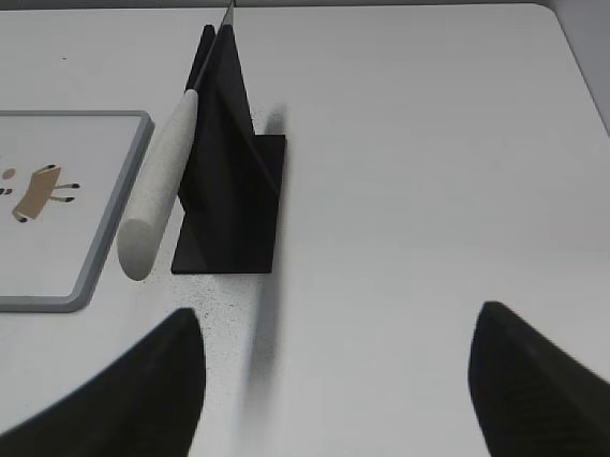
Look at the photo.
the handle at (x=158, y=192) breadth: 2.0 cm
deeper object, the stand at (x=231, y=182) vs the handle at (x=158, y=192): the stand
